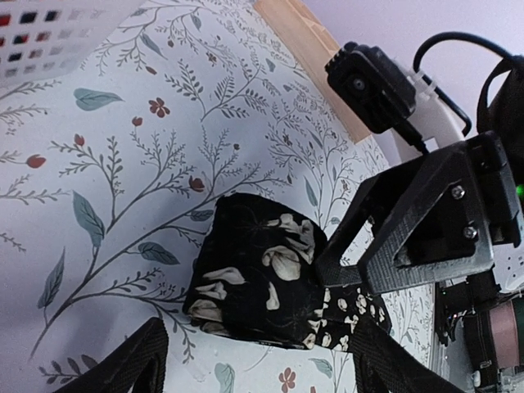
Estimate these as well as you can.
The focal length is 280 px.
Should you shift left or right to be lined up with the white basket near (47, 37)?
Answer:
Left
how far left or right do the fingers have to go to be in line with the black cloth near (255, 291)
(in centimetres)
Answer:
Left: 0.2 centimetres
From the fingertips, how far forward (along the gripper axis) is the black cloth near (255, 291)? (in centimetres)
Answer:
1.9 centimetres
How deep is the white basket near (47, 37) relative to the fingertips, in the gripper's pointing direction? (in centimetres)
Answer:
3.9 centimetres
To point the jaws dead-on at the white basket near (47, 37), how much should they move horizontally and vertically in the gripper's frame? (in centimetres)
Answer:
Left: 8.9 centimetres; up: 11.1 centimetres
